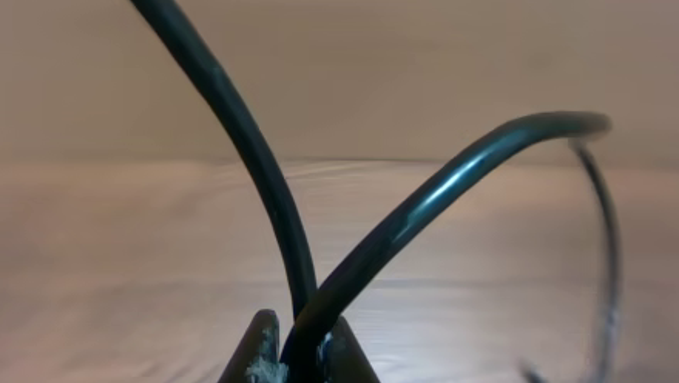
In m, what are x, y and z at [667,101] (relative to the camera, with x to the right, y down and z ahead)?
(0.365, -0.102, 0.572)

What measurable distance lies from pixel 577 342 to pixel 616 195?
8.66 inches

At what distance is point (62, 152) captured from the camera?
62.3 cm

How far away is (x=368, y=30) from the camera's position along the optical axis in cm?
47.7

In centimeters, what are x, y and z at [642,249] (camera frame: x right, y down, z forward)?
(37.8, 7.1, 65.2)

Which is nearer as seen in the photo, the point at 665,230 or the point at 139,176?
the point at 139,176

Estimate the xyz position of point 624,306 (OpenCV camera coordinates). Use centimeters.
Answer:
(33.1, 13.3, 61.1)

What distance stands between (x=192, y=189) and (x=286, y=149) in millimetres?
129

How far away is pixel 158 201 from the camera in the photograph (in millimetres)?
605

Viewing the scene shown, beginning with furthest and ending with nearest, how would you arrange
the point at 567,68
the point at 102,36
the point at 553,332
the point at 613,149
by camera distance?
the point at 613,149, the point at 553,332, the point at 567,68, the point at 102,36

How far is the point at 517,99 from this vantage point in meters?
0.569

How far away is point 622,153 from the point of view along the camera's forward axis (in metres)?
0.660

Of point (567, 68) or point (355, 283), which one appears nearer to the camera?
point (355, 283)

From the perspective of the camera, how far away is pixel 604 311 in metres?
0.605

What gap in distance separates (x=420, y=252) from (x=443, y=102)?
0.180 meters

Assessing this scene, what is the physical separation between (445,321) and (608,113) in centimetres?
30.5

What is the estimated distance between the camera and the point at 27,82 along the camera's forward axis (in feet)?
1.745

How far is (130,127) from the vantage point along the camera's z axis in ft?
1.977

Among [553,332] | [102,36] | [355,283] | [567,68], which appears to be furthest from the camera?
[553,332]

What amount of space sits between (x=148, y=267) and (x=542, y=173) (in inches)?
20.43

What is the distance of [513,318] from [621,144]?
0.861 ft

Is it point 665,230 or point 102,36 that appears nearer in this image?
point 102,36

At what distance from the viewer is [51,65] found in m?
0.511
